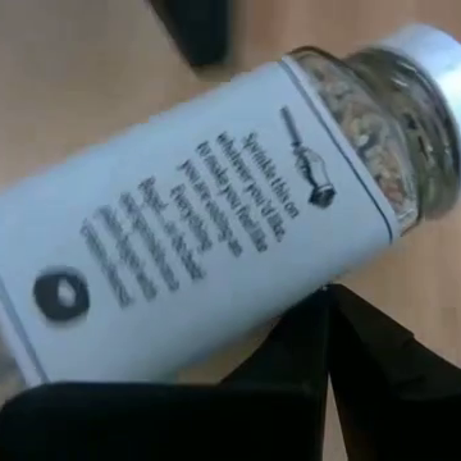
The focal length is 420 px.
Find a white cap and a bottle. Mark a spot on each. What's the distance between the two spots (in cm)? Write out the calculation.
White cap: at (420, 42), depth ≈ 8.9 cm
Bottle: at (110, 268), depth ≈ 6.9 cm
Gap in the image plane ≈ 7.6 cm
Depth gap = 8.9 - 6.9 = 2.0 cm
Distance = sqrt(gap in the image plane^2 + depth gap^2) = sqrt(7.6^2 + 2.0^2) = 7.9 cm
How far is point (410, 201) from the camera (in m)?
0.084
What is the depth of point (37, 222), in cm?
7.0
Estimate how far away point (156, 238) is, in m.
0.071
